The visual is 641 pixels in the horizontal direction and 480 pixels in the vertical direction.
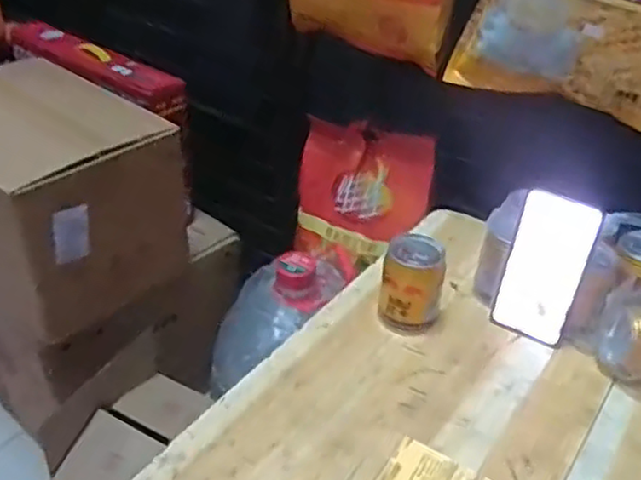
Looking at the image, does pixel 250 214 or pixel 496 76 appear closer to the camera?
pixel 496 76

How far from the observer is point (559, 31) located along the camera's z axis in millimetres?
740

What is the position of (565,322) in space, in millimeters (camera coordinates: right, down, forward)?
(261, 88, 723)

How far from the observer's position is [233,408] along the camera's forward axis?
634mm

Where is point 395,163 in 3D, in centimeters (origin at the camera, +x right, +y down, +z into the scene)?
(11.3, -11.4, 101.4)

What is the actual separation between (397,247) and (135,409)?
55.1cm

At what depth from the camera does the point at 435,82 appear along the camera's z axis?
912 mm

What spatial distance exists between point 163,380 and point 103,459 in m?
0.149

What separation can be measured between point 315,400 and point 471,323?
0.687 ft

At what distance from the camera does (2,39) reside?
4.095 ft

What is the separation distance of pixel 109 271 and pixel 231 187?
288 millimetres

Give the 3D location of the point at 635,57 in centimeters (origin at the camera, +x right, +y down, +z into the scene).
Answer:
(32.9, -19.1, 70.9)

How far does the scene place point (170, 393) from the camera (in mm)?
1081

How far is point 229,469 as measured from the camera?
58.3cm

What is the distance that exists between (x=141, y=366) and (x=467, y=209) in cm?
54.3

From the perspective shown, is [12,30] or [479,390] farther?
[12,30]

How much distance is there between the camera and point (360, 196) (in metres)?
1.049

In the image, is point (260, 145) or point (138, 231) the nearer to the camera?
point (138, 231)

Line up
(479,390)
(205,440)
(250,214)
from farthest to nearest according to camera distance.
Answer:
(250,214)
(479,390)
(205,440)

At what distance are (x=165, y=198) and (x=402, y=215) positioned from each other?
363 millimetres

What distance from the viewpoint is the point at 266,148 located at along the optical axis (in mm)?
1172

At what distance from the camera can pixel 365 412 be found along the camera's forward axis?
0.635 metres

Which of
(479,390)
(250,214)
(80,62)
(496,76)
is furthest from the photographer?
(250,214)
